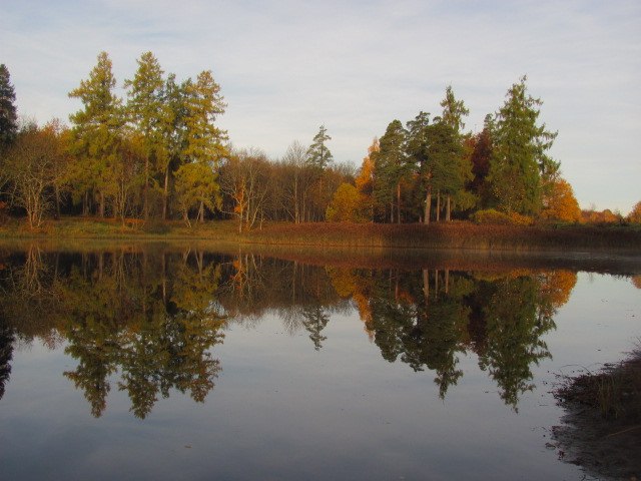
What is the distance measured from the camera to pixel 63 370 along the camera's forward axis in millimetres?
10234

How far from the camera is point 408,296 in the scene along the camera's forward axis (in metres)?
20.4

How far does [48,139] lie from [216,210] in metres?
22.9

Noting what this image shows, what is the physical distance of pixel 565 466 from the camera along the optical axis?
6.61 m

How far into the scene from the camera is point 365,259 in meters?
38.1

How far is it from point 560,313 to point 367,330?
273 inches

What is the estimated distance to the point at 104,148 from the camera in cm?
5688

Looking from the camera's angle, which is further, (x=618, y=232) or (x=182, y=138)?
(x=182, y=138)

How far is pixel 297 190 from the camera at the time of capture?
78.8m

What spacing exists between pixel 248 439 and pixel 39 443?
256cm

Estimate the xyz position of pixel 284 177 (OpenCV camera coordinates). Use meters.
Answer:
(-4.94, -8.69, 78.94)

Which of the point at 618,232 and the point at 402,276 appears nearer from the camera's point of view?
the point at 402,276

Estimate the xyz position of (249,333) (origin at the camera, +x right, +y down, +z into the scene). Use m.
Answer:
(-1.76, 2.31, 14.15)

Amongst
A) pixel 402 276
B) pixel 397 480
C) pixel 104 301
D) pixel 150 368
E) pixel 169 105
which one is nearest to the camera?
pixel 397 480

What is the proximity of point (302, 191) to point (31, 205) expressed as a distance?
116 feet

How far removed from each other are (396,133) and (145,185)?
26765 millimetres

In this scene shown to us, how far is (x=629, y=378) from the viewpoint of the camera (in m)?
9.22

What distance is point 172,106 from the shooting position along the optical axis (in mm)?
61875

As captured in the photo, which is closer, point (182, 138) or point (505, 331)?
point (505, 331)

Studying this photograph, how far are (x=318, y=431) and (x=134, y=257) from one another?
28.1 meters

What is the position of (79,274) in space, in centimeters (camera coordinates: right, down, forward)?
(-1024, 143, 2416)

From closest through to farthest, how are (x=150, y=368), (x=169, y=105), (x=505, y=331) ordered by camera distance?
(x=150, y=368) → (x=505, y=331) → (x=169, y=105)

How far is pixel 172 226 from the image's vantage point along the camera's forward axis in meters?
59.2
